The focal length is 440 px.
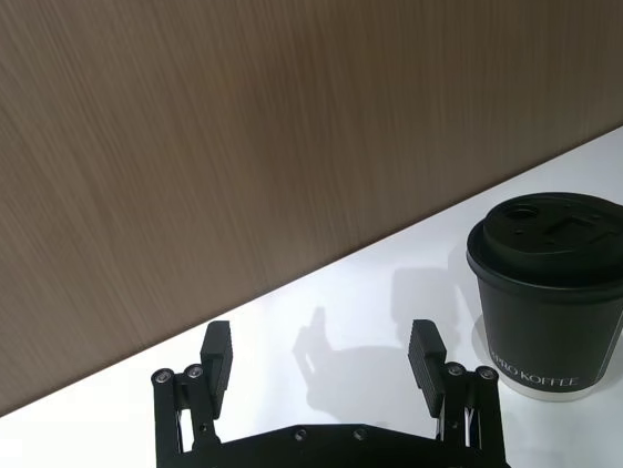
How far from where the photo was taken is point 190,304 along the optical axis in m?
0.391

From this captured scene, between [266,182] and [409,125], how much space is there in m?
0.155

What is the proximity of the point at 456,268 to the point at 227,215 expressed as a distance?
7.92 inches

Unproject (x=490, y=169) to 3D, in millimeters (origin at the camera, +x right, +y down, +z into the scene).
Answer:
(206, -75, 505)

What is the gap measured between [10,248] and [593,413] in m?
0.393

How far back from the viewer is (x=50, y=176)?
0.306m

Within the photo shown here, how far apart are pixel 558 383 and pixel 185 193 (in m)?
0.289

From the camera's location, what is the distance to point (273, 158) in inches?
14.82

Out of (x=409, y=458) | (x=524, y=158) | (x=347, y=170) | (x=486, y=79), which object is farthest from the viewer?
(x=524, y=158)

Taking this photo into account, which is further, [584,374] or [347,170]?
[347,170]

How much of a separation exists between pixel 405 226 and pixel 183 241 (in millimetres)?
237

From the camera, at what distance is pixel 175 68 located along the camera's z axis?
31.7 centimetres

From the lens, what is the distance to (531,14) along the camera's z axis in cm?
45.0

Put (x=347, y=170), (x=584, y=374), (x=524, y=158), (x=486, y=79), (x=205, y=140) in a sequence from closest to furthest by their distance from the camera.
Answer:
(x=584, y=374), (x=205, y=140), (x=347, y=170), (x=486, y=79), (x=524, y=158)

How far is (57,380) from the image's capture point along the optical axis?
360 mm

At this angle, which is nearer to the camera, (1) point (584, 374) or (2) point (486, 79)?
(1) point (584, 374)

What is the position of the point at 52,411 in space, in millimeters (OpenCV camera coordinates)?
(-190, 130, 310)

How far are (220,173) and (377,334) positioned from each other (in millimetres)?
180

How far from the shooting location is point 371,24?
0.374 metres

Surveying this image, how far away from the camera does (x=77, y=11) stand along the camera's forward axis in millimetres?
280

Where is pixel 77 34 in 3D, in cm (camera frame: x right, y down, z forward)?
(-15.4, -13.0, 28.4)

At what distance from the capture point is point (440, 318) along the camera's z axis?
0.330m

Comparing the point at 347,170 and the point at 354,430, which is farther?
the point at 347,170
